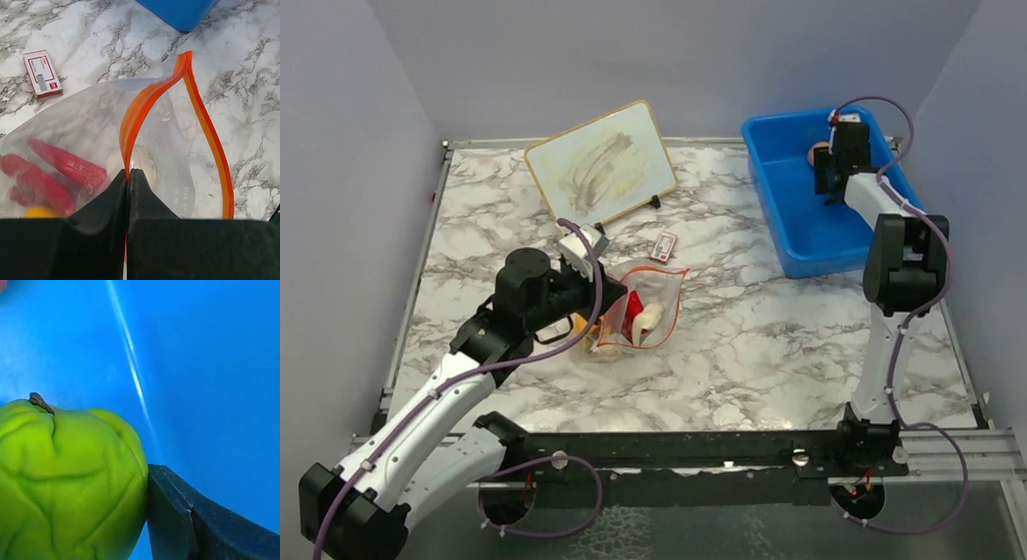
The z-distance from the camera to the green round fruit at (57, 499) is 4 in.
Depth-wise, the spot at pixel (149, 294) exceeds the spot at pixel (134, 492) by 3 in.
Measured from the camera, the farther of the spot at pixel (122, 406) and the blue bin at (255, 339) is the spot at pixel (122, 406).
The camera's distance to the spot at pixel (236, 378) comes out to 7 in.
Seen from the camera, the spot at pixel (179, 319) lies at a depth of 7 in.
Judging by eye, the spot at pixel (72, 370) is 8 in from the camera.
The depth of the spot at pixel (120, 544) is 5 in.
